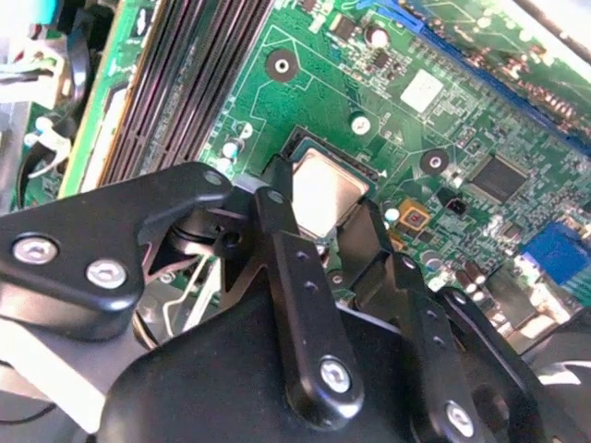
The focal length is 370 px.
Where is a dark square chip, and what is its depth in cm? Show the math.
Location: (497, 179)
Edges: (487, 195), (509, 164)
Size in the image = √((509 - 487)² + (195 - 164)²) = 38 px
True size ≈ 1.6 cm
Distance = focal length × true size / size in the image = 370 × 1.6 / 38 = 15.6 cm
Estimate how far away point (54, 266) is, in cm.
6.2
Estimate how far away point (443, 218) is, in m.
0.171
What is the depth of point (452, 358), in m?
0.084
